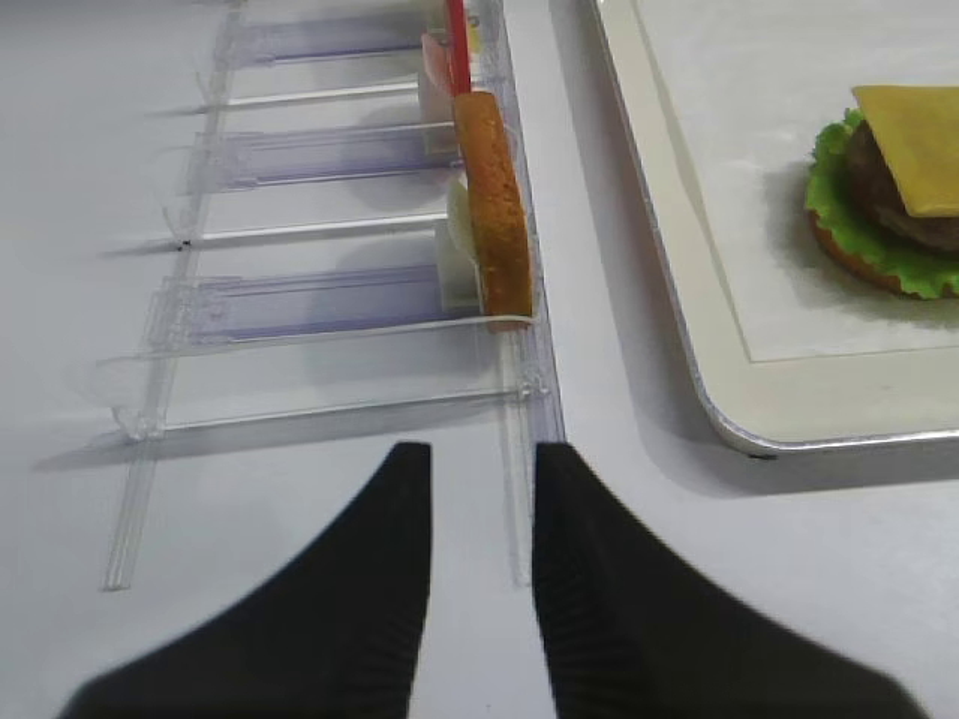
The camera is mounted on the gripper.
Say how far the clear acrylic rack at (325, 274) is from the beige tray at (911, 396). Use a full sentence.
As the crow flies, the clear acrylic rack at (325, 274) to the beige tray at (911, 396) is 26.9cm.

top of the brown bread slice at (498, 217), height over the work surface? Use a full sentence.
Measured up from the work surface, the highest point of the brown bread slice at (498, 217) is at 9.6cm.

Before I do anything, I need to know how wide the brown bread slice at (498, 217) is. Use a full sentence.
To grasp the brown bread slice at (498, 217), the gripper must open about 1.8cm.

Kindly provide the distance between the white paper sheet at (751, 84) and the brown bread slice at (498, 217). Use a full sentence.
Going straight from the white paper sheet at (751, 84) to the brown bread slice at (498, 217) covers 24.2cm.

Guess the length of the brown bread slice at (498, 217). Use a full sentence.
The overall length of the brown bread slice at (498, 217) works out to 8.9cm.

